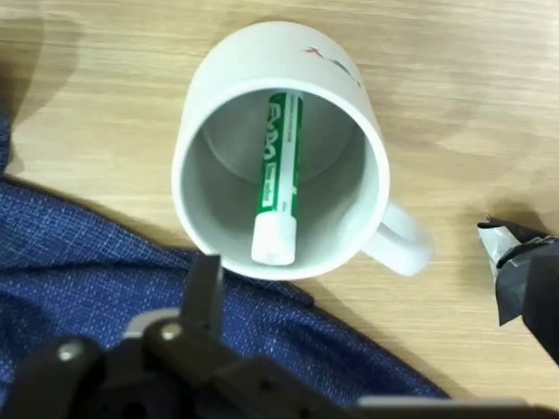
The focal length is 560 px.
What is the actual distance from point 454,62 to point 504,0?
0.038 meters

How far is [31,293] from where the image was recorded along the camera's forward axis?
333 mm

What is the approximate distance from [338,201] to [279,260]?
0.055 m

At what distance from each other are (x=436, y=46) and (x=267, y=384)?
0.838ft

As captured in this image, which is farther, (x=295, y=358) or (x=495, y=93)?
(x=295, y=358)

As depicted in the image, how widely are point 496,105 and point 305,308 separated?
0.168 m

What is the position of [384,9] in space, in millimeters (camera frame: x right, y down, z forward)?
(54, -104, 294)

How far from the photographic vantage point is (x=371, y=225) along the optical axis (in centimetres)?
23.3

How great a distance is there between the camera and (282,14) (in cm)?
29.4

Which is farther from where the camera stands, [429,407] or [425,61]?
[425,61]

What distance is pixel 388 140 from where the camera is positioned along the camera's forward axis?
1.070ft

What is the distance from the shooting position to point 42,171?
0.330 meters

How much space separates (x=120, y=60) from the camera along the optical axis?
0.993ft

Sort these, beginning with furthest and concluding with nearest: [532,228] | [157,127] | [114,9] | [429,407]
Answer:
[532,228]
[157,127]
[114,9]
[429,407]

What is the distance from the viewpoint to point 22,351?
346 mm

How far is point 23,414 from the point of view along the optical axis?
0.089 m

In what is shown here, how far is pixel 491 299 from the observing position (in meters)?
0.380

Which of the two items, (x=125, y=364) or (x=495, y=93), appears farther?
(x=495, y=93)

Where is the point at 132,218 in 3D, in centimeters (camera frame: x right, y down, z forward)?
(-9.1, 0.5, 34.5)

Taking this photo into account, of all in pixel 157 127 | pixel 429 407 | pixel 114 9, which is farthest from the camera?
pixel 157 127

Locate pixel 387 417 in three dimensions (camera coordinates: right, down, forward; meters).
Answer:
(0.018, 0.034, 0.093)

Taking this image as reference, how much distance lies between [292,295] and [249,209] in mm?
96

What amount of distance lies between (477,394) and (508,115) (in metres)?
0.215
